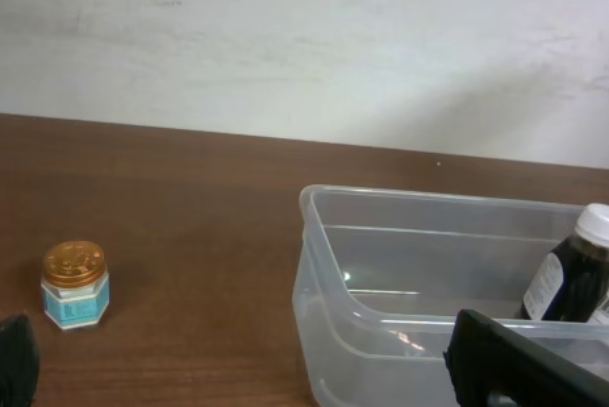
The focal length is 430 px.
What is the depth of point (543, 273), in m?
0.339
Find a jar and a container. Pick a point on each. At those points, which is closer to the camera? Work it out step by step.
Jar: at (75, 274), depth ≈ 27.6 cm
Container: at (413, 256), depth ≈ 35.0 cm
Comparison: 27.6 < 35.0
Answer: jar
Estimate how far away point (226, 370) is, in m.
0.285
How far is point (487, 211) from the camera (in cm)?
33.3
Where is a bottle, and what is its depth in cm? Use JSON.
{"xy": [568, 287], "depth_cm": 31.6}
